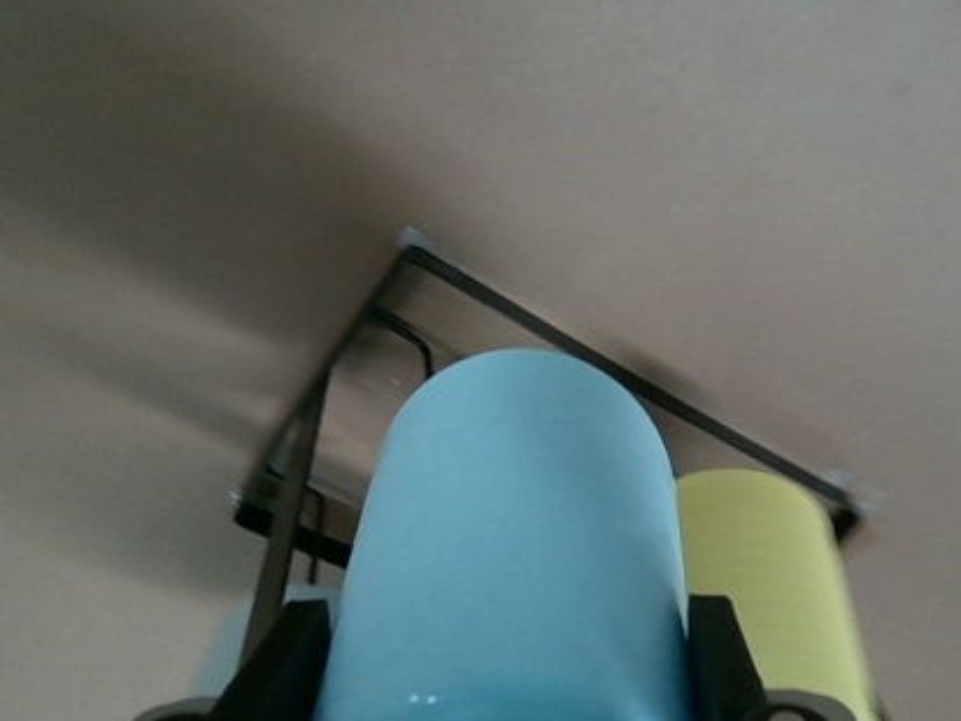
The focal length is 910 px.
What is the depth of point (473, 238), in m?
0.326
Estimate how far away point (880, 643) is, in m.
0.450
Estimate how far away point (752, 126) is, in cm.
32.3
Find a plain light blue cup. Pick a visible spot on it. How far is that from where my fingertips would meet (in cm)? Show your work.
Where the fingertips would meet: pixel (509, 636), depth: about 16.4 cm
Plain light blue cup: pixel (503, 694), depth: about 11.8 cm
Ahead = object depth - fingertip depth = 11.8 - 16.4 = -4.6 cm
Right of the fingertips: about 0.2 cm
Down from the fingertips: about -1.0 cm
Distance = sqrt(ahead^2 + right^2 + down^2) = sqrt((-4.6)^2 + 0.2^2 + (-1.0)^2) = 4.7 cm
